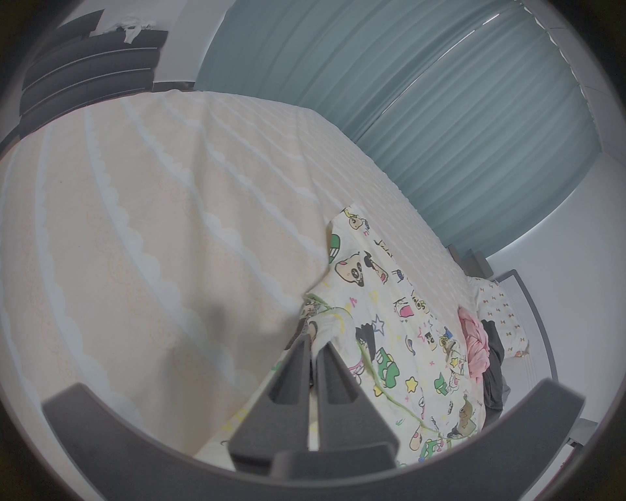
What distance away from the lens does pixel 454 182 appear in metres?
0.998

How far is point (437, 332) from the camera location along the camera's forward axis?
304 mm

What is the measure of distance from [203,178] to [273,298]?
0.150m

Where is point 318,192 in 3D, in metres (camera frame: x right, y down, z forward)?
(0.010, -0.102, 0.288)

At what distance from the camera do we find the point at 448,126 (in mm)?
783

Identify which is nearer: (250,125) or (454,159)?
(250,125)

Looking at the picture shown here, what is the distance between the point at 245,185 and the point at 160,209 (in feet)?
0.339

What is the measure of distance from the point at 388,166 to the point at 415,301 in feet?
3.815

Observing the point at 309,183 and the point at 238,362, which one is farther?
the point at 309,183

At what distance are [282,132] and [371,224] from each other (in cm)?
30.7

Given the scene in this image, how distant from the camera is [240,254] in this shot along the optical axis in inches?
5.66

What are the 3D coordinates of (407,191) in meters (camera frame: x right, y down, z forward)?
(0.748, -0.461, 1.179)

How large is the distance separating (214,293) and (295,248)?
3.83 inches

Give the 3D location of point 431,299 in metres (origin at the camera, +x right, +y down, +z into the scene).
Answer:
(0.309, 0.127, 0.372)

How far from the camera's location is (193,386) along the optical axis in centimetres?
7.3

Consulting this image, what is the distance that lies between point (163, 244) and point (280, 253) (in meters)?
0.107

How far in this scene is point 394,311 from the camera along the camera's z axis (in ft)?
0.767

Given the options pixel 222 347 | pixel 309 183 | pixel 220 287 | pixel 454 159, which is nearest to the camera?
pixel 222 347

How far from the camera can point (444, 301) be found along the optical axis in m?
0.440

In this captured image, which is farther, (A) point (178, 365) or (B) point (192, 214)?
(B) point (192, 214)

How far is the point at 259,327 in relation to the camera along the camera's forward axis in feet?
0.398

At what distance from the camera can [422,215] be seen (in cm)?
124.9

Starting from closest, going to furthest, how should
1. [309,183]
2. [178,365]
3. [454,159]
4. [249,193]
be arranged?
[178,365] < [249,193] < [309,183] < [454,159]
